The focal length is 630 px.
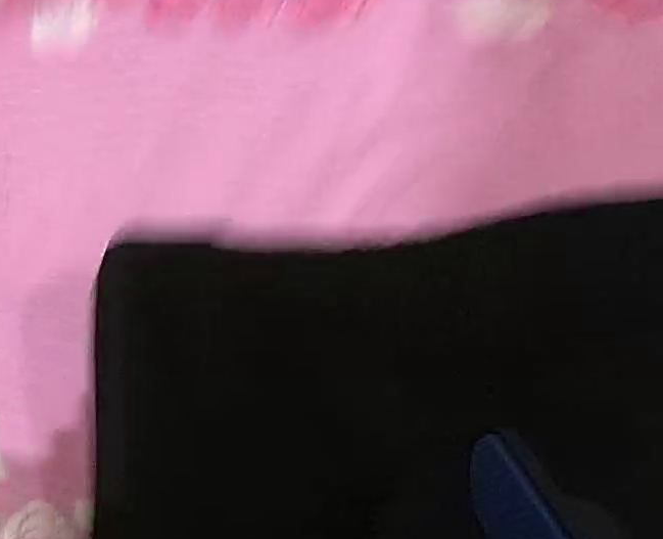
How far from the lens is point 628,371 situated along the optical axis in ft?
0.471

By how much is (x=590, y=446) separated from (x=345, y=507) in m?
0.059

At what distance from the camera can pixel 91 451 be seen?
15.9 centimetres

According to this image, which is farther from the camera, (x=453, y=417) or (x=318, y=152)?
(x=318, y=152)

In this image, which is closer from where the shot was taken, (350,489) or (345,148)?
(350,489)

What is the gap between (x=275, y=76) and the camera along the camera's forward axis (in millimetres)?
209

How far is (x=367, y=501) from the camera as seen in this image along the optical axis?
0.136 m

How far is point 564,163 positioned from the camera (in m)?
0.179

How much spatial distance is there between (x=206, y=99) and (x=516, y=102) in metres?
0.103

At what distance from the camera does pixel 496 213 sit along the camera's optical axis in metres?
0.174

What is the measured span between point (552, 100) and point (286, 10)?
0.103 meters

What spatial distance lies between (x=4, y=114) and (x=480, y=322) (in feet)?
0.646

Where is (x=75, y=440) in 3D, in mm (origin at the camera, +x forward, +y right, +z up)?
(161, -70, -48)

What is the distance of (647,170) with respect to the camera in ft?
0.574

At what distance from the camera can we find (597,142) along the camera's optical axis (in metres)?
0.181

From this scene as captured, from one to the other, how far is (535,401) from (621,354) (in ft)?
0.086

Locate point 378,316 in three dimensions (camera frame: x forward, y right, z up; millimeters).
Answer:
(155, 12, -11)

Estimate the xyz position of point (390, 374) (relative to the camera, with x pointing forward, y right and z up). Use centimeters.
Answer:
(14.8, 1.4, -2.5)

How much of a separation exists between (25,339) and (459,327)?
127 millimetres

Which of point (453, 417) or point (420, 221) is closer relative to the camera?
point (453, 417)

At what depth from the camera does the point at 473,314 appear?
153 mm
